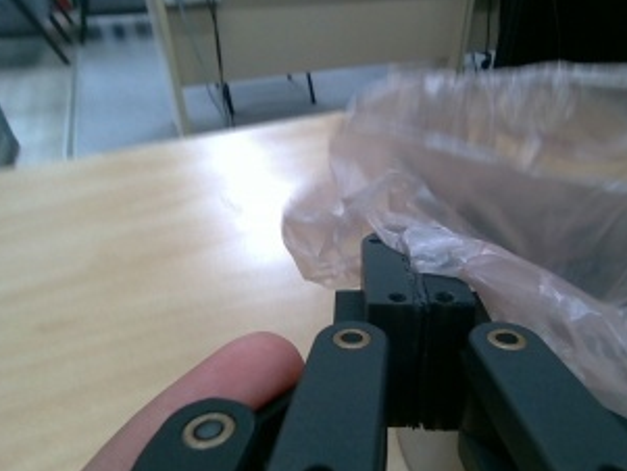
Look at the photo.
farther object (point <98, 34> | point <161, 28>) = point <98, 34>
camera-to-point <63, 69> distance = 2.74 metres
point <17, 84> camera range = 2.55 metres
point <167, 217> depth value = 0.40 metres
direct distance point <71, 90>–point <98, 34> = 1.19 metres
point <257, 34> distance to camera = 1.56 metres
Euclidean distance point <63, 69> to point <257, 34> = 1.73 metres
